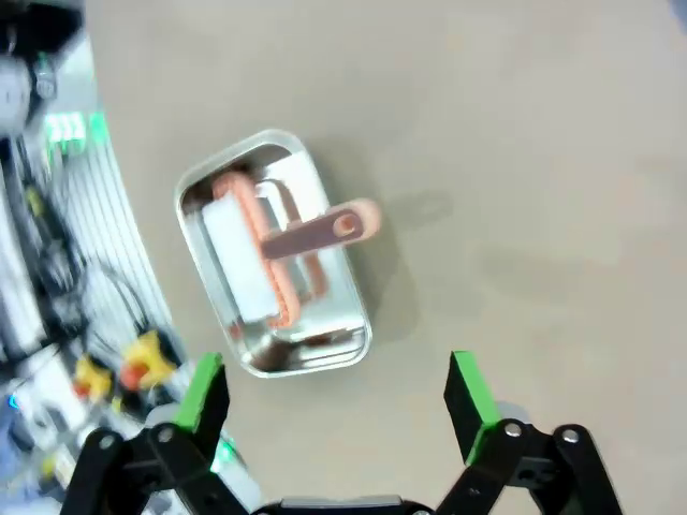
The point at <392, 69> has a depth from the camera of 282 mm.
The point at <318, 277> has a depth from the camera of 339 mm.
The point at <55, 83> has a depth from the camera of 454 mm.
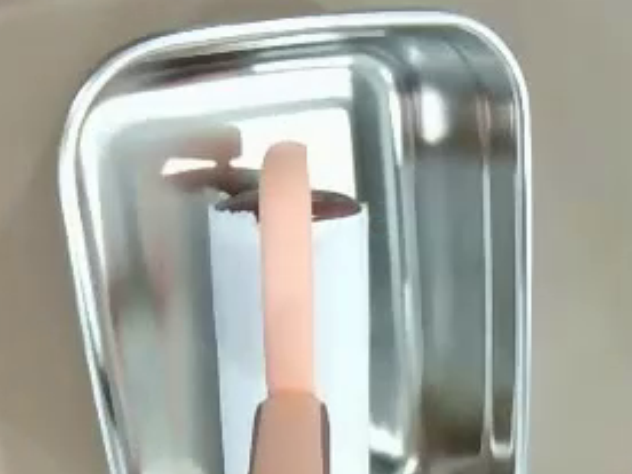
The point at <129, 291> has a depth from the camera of 240 mm.
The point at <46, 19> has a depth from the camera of 217 mm.
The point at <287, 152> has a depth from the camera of 196 mm.
